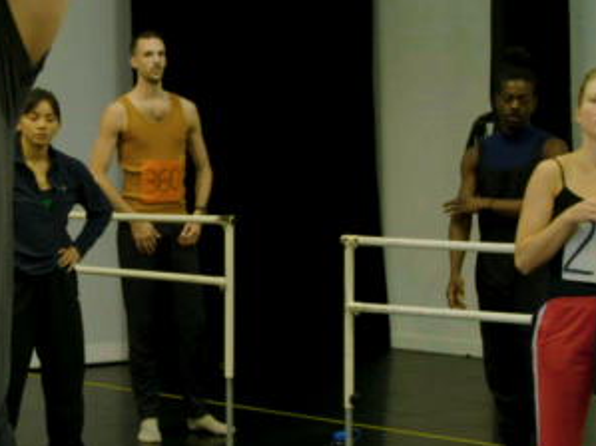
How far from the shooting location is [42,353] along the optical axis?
429 centimetres

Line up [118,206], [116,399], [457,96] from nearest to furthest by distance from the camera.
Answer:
[118,206] < [116,399] < [457,96]

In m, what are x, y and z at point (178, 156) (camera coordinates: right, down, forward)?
(-0.50, -0.28, 5.53)

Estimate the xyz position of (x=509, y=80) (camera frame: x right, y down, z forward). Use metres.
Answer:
(0.71, -0.49, 4.65)

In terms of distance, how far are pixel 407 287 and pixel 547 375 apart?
4783 mm

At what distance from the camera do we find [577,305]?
11.0ft

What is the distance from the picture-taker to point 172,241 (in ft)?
17.1

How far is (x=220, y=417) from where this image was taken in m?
5.73

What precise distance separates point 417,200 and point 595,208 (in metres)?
4.78

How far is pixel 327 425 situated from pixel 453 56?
297cm

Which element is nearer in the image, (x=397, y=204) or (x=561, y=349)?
(x=561, y=349)

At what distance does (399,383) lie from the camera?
22.2 feet

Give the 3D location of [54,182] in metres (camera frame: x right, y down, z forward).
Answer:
(-0.81, -0.14, 4.40)

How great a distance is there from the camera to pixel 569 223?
11.0 ft

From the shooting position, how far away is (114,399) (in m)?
6.31

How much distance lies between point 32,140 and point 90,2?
10.9 feet

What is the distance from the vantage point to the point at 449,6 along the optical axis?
782cm

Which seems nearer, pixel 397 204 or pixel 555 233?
pixel 555 233

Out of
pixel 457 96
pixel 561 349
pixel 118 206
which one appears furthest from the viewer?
pixel 457 96

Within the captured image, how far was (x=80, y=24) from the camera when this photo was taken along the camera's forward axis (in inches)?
295

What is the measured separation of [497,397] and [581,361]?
119 centimetres

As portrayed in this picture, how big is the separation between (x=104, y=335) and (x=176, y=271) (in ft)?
8.56

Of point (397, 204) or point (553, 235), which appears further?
point (397, 204)
